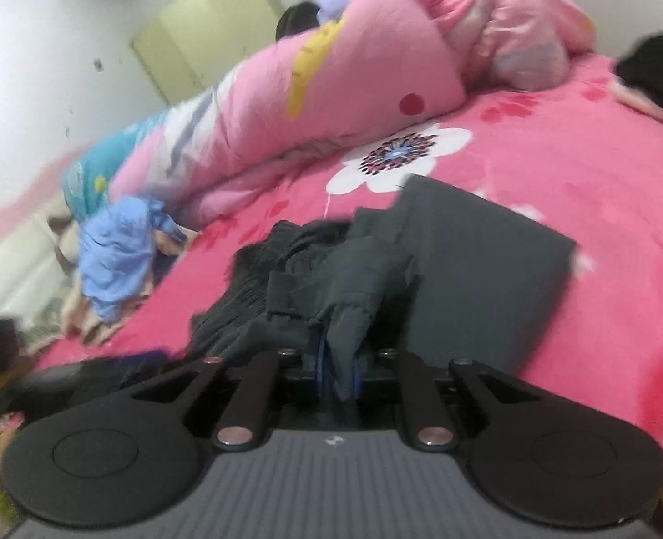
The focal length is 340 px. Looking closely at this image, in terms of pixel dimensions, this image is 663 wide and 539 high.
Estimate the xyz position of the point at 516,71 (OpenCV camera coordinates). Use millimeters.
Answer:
(278, -300, 390)

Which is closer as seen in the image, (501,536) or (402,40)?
(501,536)

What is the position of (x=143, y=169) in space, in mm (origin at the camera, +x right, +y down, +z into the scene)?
(-418, -222, 642)

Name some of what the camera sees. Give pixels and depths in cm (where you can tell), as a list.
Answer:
- pink floral bedsheet (602,195): 19.7 cm
- dark grey garment (479,267)

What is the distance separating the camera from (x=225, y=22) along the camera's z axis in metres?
1.664

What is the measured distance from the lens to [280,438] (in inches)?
2.37

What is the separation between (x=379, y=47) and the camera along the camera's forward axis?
400mm

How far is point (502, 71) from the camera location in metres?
0.411

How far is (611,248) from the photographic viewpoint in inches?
6.26

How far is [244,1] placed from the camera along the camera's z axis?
1.579 m

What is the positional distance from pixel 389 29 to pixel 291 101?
187 millimetres

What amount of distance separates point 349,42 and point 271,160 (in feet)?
0.814

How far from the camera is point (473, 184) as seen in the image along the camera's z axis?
30.7 centimetres

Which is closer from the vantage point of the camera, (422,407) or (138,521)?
(138,521)

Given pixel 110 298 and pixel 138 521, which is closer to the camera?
pixel 138 521

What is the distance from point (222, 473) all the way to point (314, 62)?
515 mm

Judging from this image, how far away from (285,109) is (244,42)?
1.789 m

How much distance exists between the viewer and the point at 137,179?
0.654 metres
